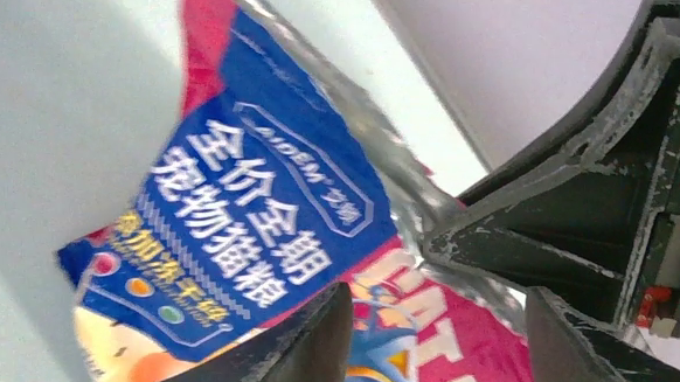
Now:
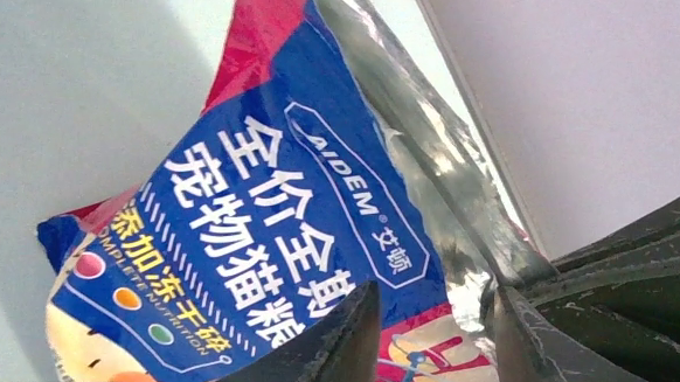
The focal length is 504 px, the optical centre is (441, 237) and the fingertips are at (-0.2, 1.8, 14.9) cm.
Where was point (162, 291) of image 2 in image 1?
[165, 274]
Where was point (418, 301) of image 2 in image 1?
[371, 242]
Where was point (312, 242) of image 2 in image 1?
[278, 213]
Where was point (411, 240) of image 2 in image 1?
[355, 195]
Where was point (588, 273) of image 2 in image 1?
[485, 202]
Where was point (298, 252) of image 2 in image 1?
[268, 223]
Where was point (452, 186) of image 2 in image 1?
[376, 146]
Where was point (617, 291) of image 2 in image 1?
[511, 213]
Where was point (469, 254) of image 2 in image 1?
[403, 198]
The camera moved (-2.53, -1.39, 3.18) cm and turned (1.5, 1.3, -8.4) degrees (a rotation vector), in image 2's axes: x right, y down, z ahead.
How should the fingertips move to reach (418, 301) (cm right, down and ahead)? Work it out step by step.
Match in image 1: (371, 242)
Lens distortion: small
Corrected for the turn = (371, 242) rotated by (-1.5, -1.3, 8.4) degrees = (358, 244)
Shift in x = 358 - 418 = -60 px
Pixels from centre = 358 - 441 = -83 px
Depth = (focal length · move right - pixels from centre · move ahead) / shift = (504 · (-2.53) - (-83) · 3.18) / (-60) = (-1275.12 - (-263.94)) / (-60) = -1011.18 / (-60) = 16.9 cm
Right of the camera = (x - centre x) · depth / focal length = (418 - 441) · 16.9 / 504 = -0.8 cm
Down from the camera = (y - centre y) · depth / focal length = (301 - 237) · 16.9 / 504 = 2.1 cm
From the fingertips = (right, down, depth) - fingertips = (-0.8, 2.1, 16.9) - (-0.2, 1.8, 14.9) = (-0.6, 0.3, 2.0) cm
Between the fingers? no
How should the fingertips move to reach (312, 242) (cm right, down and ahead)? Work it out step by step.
Match in image 1: (278, 213)
Lens distortion: small
Corrected for the turn = (278, 213) rotated by (-1.5, -1.3, 8.4) degrees = (270, 202)
Shift in x = 270 - 312 = -42 px
Pixels from centre = 270 - 441 = -171 px
Depth = (focal length · move right - pixels from centre · move ahead) / shift = (504 · (-2.53) - (-171) · 3.18) / (-42) = (-1275.12 - (-543.78)) / (-42) = -731.34 / (-42) = 17.4 cm
Right of the camera = (x - centre x) · depth / focal length = (312 - 441) · 17.4 / 504 = -4.5 cm
Down from the camera = (y - centre y) · depth / focal length = (242 - 237) · 17.4 / 504 = 0.2 cm
From the fingertips = (right, down, depth) - fingertips = (-4.5, 0.2, 17.4) - (-0.2, 1.8, 14.9) = (-4.3, -1.6, 2.5) cm
Between the fingers? no
